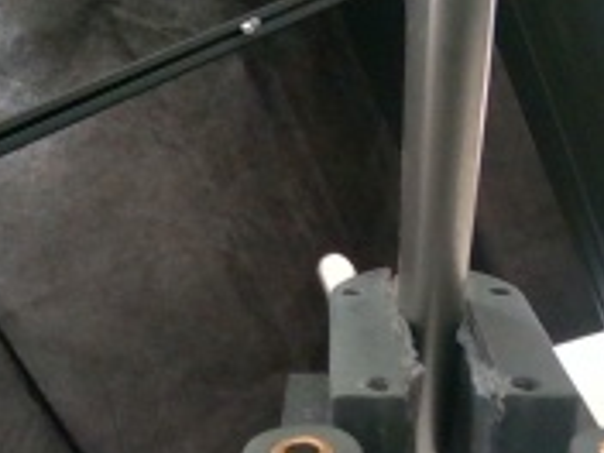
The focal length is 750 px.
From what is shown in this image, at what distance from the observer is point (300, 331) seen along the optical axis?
1271 mm

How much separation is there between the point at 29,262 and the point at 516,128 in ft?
3.022

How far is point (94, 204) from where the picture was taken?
3.724ft

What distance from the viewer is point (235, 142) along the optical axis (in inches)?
47.80

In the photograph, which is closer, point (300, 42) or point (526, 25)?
point (300, 42)

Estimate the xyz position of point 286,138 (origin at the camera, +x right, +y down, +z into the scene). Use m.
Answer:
(-0.023, -0.143, 1.258)

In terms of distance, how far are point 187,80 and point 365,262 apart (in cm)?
43.6

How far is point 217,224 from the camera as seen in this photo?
120.5 cm

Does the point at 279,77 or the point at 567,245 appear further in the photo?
the point at 567,245

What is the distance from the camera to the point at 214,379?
1.210 metres

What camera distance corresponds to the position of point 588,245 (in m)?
1.460

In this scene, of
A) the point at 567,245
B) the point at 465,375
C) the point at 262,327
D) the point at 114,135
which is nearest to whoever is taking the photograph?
the point at 465,375

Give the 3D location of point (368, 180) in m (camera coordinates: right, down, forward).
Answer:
(0.122, -0.081, 1.341)

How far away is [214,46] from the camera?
113.7cm

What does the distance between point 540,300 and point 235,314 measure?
0.684m

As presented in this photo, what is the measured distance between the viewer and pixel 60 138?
1113 millimetres

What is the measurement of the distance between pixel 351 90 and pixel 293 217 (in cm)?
25.4

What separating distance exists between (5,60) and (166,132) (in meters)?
0.239

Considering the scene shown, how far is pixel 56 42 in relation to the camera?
1.122m

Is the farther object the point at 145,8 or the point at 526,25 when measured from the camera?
the point at 526,25

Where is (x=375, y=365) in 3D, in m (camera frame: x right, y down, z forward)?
(0.008, 0.016, 0.084)

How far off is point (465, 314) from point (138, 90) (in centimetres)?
105.8

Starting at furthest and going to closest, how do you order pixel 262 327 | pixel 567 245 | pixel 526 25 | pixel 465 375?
pixel 567 245 → pixel 526 25 → pixel 262 327 → pixel 465 375
